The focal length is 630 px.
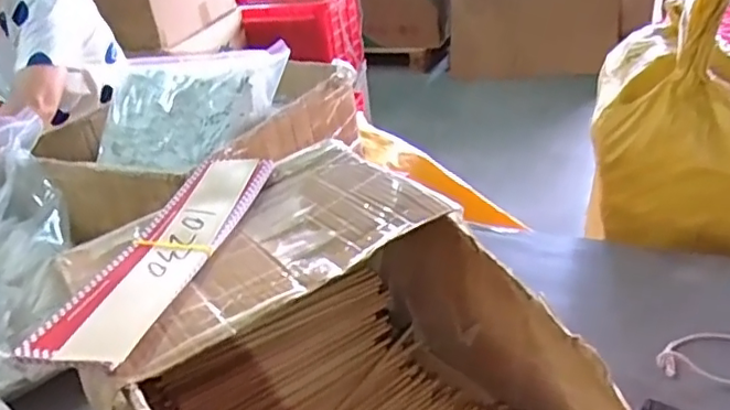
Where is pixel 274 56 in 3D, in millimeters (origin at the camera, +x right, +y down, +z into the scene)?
(-121, -198, 840)

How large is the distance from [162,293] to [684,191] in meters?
0.701

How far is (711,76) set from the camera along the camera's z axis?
0.815 metres

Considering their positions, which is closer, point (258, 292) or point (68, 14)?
point (258, 292)

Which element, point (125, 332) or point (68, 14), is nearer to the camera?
point (125, 332)

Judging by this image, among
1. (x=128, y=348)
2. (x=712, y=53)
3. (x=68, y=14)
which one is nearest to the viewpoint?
(x=128, y=348)

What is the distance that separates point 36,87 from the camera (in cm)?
111.8

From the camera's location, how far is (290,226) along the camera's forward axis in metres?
0.532

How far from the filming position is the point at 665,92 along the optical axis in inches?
31.99

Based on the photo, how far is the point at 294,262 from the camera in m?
0.479

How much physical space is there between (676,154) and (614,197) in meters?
0.102

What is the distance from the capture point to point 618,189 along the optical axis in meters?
0.876

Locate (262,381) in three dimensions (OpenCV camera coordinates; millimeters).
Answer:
(-94, 164, 584)

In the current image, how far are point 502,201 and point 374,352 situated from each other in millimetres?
2293

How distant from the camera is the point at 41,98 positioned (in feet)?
3.718

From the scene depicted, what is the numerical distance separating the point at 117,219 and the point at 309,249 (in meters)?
0.326

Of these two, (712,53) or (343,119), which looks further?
(343,119)

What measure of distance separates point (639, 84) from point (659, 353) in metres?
0.374

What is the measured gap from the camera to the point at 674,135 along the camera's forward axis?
32.07 inches

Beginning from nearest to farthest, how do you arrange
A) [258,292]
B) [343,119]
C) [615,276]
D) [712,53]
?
[258,292]
[615,276]
[712,53]
[343,119]

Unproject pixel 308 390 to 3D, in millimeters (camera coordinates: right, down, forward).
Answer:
(-53, 173, 586)

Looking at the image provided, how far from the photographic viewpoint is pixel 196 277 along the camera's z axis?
0.484m

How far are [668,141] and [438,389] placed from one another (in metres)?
0.467
